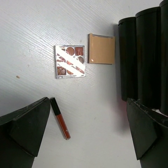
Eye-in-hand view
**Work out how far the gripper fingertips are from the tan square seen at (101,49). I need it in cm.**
20.7 cm

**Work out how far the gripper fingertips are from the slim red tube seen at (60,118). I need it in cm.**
17.6 cm

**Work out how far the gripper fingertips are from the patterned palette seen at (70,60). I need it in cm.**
17.5 cm

